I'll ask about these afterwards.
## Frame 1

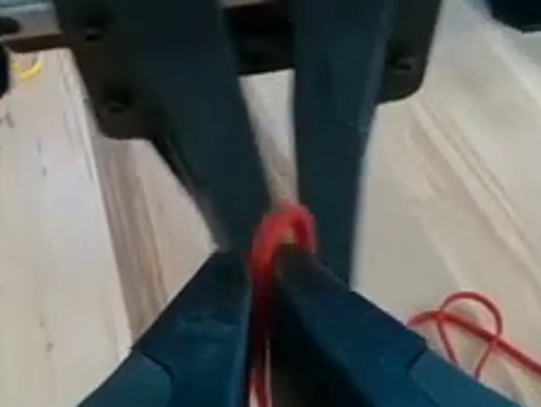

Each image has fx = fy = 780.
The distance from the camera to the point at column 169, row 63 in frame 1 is 134 mm.
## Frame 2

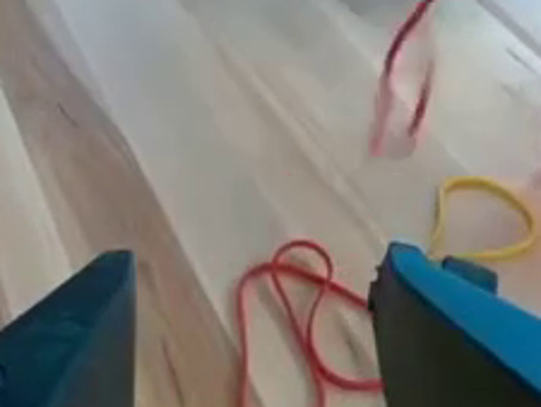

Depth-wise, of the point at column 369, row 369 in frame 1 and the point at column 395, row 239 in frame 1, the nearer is the point at column 369, row 369 in frame 1.
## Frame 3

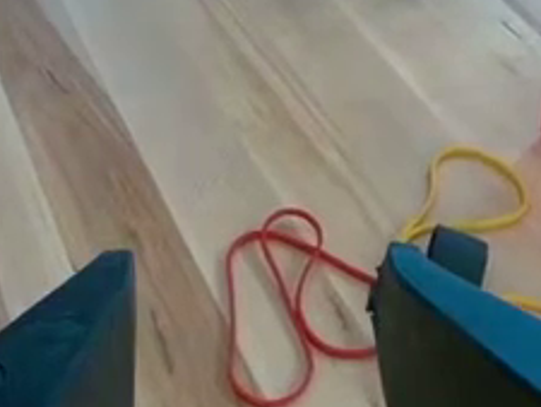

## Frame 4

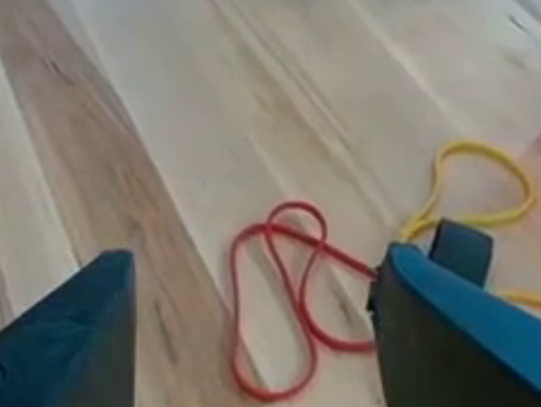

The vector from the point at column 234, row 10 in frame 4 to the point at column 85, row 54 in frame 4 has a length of 81 mm.
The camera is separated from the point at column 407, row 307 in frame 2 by 92 mm.
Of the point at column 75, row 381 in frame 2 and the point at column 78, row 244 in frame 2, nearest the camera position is the point at column 75, row 381 in frame 2.
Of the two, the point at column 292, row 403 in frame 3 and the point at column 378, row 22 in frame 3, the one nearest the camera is the point at column 292, row 403 in frame 3.
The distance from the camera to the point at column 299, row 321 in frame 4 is 285 mm.
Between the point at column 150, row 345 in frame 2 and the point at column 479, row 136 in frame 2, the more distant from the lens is the point at column 479, row 136 in frame 2.
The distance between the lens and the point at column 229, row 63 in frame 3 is 370 mm.
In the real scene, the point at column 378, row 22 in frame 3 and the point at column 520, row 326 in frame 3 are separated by 338 mm, point to point.
